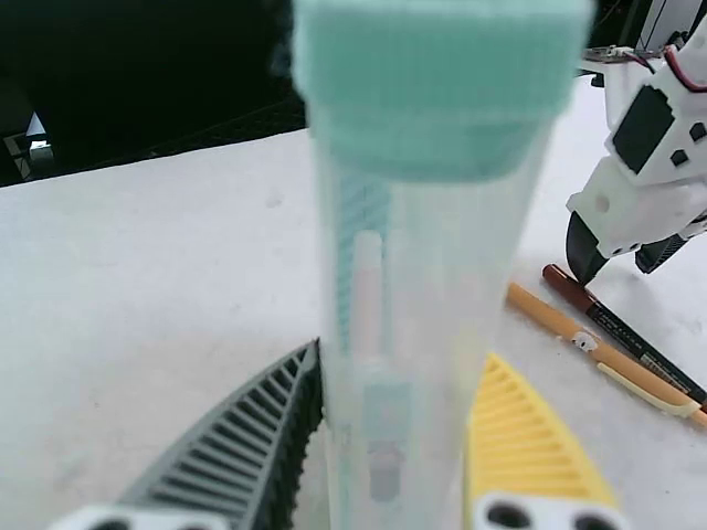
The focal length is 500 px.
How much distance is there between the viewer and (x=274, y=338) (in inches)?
12.10

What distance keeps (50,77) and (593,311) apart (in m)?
0.661

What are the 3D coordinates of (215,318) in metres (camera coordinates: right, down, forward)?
(-0.088, 0.034, 0.322)

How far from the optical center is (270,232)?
38.9cm

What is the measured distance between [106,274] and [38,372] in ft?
0.282

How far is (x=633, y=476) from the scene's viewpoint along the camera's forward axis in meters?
0.237

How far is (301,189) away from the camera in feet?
1.421

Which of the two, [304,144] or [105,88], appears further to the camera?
[105,88]

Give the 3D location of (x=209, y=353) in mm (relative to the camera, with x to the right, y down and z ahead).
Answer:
(-86, 53, 300)

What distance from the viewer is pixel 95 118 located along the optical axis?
0.673m

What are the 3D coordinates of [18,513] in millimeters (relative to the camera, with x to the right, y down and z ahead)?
(-156, 116, 231)

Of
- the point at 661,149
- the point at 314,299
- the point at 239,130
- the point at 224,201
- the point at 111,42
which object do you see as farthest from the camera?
the point at 239,130

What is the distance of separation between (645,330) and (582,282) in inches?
1.79

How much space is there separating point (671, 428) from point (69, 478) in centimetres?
30.2

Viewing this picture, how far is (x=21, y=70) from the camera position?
1.996ft

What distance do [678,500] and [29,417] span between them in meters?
0.328

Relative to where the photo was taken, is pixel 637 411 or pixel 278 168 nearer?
pixel 637 411

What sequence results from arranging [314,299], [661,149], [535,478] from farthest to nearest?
[314,299] > [661,149] > [535,478]

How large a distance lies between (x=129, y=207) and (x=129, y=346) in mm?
158

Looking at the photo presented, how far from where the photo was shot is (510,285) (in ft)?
1.078

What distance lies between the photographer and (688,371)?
282 millimetres

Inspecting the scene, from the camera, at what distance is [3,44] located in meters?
0.579

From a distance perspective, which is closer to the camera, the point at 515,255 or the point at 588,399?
the point at 588,399
